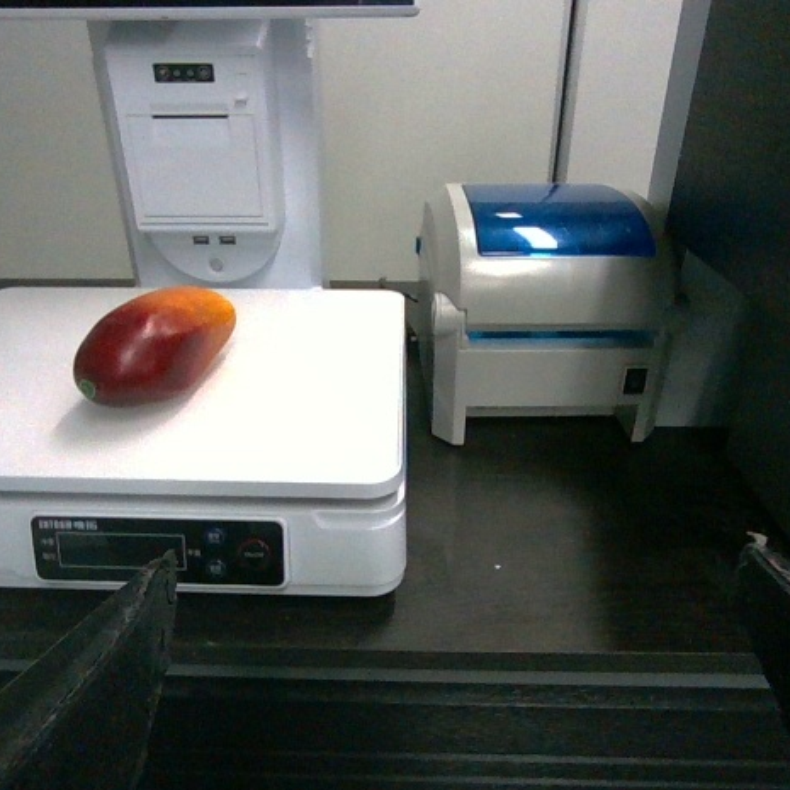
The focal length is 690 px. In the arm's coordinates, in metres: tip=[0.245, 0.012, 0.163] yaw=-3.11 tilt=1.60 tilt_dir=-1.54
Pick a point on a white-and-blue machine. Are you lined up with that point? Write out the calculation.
White-and-blue machine: at (553, 308)
Spot straight below the gripper: below the picture
Error right in the picture ≈ 0.105 m
Error up in the picture ≈ 0.384 m
Picture right, in the arm's axes = (cos(yaw), sin(yaw)) = (cos(-3.11), sin(-3.11)) = (-1.000, -0.032)
Picture up, in the arm's axes = (-sin(yaw), cos(yaw)) = (0.032, -1.000)
Move = error right * picture right + error up * picture up = 0.105 * (-1.000, -0.032) + 0.384 * (0.032, -1.000) = (-0.093, -0.387) m
Goal = tip + move = (0.245, 0.012) + (-0.093, -0.387) = (0.152, -0.375) m
Distance to move = sqrt((-0.093)^2 + (-0.387)^2) = 0.398 m
Lined up (within 0.02 m)? 0.398 >= 0.02, so no
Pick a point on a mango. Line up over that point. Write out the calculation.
Mango: at (153, 345)
Spot straight below the gripper: below the picture
Error right in the picture ≈ -0.138 m
Error up in the picture ≈ 0.273 m
Picture right, in the arm's axes = (cos(yaw), sin(yaw)) = (cos(-3.11), sin(-3.11)) = (-1.000, -0.032)
Picture up, in the arm's axes = (-sin(yaw), cos(yaw)) = (0.032, -1.000)
Move = error right * picture right + error up * picture up = -0.138 * (-1.000, -0.032) + 0.273 * (0.032, -1.000) = (0.147, -0.269) m
Goal = tip + move = (0.245, 0.012) + (0.147, -0.269) = (0.392, -0.257) m
Distance to move = sqrt(0.147^2 + (-0.269)^2) = 0.307 m
Lined up before the move (within 0.02 m)? 0.307 >= 0.02, so no
